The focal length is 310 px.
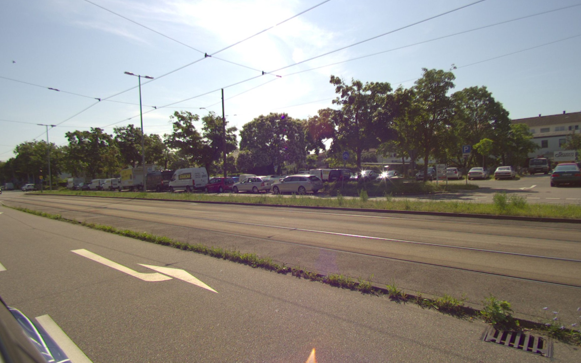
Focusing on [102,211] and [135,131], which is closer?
[102,211]

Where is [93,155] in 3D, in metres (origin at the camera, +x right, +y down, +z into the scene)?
(-39.22, -4.99, 61.49)

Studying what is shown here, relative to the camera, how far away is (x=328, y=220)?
33.7 ft

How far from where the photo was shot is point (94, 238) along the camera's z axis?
29.2 feet

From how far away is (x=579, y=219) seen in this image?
311 inches

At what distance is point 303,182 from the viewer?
23858mm

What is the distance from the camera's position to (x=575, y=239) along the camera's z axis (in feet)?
21.1

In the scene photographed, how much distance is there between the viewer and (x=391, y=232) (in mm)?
7774

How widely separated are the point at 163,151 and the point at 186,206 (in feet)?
93.8

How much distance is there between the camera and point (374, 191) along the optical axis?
2126 centimetres

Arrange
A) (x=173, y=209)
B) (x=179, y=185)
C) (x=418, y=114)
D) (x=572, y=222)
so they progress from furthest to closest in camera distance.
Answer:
(x=179, y=185) → (x=418, y=114) → (x=173, y=209) → (x=572, y=222)

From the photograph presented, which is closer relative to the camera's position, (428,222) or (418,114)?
(428,222)

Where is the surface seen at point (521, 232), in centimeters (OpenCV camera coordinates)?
(522, 113, 716)

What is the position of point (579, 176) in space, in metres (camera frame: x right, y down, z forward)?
(18.23, -0.29, 20.03)

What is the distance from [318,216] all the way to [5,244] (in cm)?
910

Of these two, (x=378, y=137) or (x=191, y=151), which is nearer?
(x=378, y=137)

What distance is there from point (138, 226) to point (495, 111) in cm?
5028

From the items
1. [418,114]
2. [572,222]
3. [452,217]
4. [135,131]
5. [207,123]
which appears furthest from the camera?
[135,131]

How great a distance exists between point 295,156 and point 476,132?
29.2m

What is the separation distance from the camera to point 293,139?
59.8 metres

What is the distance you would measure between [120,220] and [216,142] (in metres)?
23.6

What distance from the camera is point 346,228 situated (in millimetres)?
8565

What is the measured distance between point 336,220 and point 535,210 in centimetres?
547
